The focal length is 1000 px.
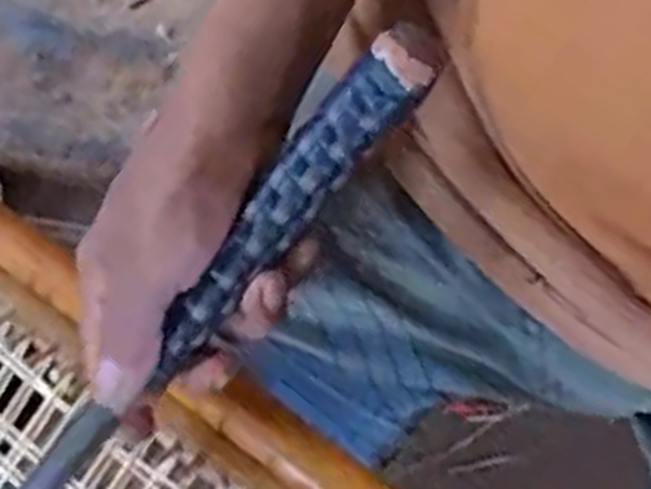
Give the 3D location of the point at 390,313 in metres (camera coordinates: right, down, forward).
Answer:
(0.030, 0.032, 0.468)

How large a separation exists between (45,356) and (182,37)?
22.3cm

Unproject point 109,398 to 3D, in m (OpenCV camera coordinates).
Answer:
(-0.081, 0.057, 0.382)

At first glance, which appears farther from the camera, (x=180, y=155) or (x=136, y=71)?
(x=136, y=71)

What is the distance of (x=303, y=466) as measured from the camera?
45.3 centimetres

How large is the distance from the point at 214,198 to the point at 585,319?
0.535ft

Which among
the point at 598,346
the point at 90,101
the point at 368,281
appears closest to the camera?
the point at 598,346

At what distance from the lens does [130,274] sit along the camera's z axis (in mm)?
371

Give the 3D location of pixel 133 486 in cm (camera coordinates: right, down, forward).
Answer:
(-8.6, 10.8, 46.5)

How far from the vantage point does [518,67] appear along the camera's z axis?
14.04 inches

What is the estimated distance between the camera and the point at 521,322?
45.3cm

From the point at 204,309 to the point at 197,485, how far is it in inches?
4.23

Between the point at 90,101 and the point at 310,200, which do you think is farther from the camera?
the point at 90,101

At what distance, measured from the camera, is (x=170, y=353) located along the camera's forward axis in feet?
1.270

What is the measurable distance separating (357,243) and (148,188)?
125 mm

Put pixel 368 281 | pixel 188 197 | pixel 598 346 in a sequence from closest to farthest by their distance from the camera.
pixel 188 197 < pixel 598 346 < pixel 368 281

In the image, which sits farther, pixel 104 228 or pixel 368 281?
pixel 368 281

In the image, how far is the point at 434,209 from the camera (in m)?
0.435

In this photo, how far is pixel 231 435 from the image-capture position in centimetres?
45.6

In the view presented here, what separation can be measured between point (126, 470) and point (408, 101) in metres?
0.219

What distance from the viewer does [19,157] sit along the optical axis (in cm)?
59.4

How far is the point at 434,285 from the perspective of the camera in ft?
1.513

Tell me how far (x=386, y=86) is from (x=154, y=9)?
284mm
